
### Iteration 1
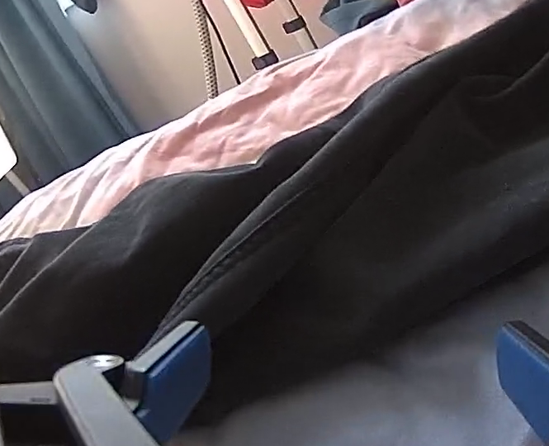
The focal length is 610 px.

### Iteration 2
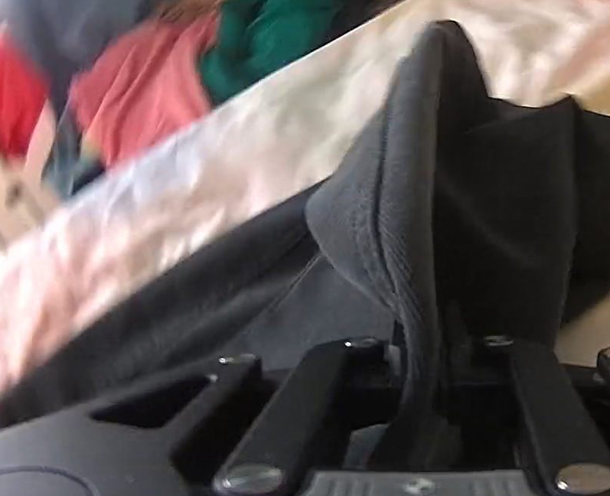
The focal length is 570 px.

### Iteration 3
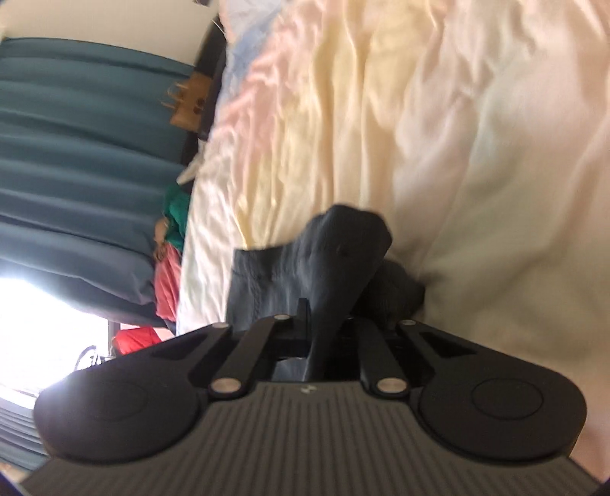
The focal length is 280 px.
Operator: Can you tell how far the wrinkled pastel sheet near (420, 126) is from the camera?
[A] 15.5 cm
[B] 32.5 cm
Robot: [A]
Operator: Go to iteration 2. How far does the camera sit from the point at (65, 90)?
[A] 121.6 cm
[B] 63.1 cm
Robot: [A]
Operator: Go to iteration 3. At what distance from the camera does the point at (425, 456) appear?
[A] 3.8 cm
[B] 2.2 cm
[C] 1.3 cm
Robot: [A]
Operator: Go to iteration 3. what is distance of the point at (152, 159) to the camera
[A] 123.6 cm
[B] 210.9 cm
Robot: [A]
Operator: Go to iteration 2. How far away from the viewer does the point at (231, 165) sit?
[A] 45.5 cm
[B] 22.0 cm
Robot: [A]
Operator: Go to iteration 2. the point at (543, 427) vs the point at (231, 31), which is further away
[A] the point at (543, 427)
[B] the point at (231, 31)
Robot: [B]
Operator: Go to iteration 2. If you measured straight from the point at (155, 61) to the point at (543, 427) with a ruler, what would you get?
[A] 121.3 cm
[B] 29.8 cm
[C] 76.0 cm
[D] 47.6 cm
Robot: [A]
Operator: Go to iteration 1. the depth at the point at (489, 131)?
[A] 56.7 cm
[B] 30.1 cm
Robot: [B]
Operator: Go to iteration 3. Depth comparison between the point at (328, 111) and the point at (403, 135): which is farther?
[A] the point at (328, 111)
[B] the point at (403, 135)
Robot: [A]
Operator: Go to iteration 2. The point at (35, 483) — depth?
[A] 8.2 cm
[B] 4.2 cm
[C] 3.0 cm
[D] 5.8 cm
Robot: [D]
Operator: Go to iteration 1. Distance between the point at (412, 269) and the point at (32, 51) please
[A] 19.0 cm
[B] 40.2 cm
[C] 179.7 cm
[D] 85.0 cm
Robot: [C]
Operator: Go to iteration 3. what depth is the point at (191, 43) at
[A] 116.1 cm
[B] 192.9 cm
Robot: [A]
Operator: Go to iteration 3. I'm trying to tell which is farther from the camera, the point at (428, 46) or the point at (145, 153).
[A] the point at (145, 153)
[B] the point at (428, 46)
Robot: [A]
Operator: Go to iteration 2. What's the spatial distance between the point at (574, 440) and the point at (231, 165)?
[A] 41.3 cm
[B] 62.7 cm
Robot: [A]
